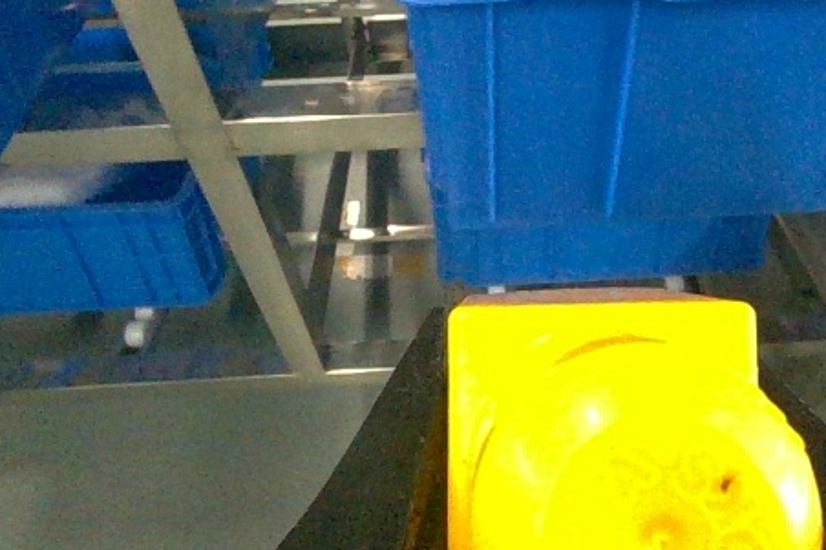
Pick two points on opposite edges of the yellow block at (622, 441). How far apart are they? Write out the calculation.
Real size ≈ 3.2 cm
Opposite edges: (448, 441), (803, 441)
Apparent size = 803 - 448 = 355 px
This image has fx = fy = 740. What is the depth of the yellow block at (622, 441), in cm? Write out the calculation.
Distance from the camera = focal length * real size / apparent size = 740 * 3.2 / 355 = 6.7 cm
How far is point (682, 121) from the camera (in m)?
0.374
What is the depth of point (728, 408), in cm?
6.2
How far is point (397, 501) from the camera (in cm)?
6.3
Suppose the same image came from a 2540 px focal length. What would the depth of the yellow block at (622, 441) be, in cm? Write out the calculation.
Distance from the camera = focal length * real size / apparent size = 2540 * 3.2 / 355 = 22.9 cm
